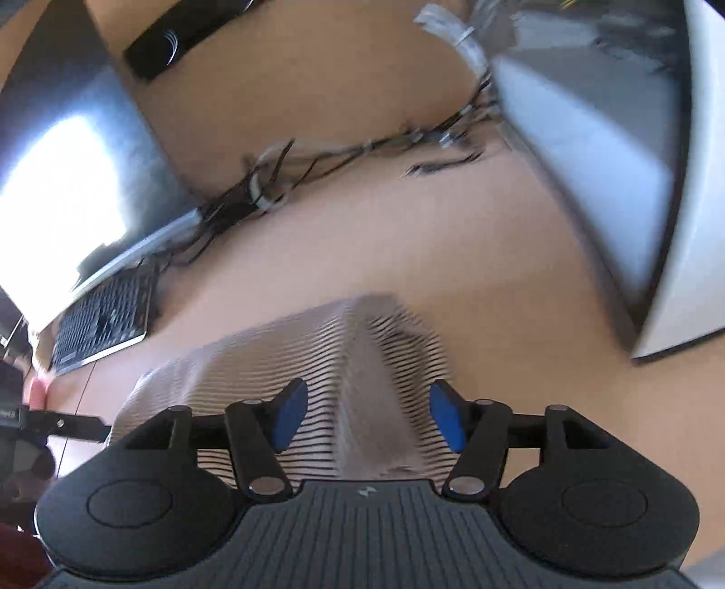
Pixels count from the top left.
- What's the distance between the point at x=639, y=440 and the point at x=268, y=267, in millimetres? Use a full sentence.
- In the real scene, the point at x=639, y=440 and the point at x=268, y=267 are separated by 411 mm, point to point.
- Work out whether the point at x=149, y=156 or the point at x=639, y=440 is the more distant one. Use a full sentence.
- Comparing the point at x=149, y=156 with the point at x=639, y=440, the object at greater depth is the point at x=149, y=156.
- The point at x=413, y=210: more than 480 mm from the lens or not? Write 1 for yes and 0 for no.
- 0
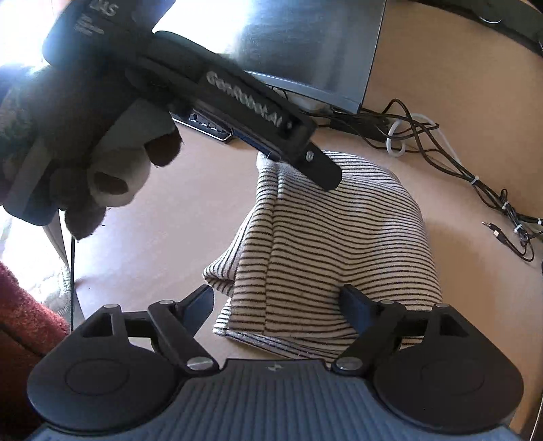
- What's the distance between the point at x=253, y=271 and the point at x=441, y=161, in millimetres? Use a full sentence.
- In the real scene, the point at x=253, y=271 and the point at x=441, y=161 are separated by 431 mm, point to point.
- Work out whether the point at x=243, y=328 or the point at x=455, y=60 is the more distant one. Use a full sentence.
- Comparing the point at x=243, y=328 with the point at x=455, y=60, the object at greater depth is the point at x=455, y=60.
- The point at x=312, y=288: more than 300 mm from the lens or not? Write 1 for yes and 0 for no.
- 0
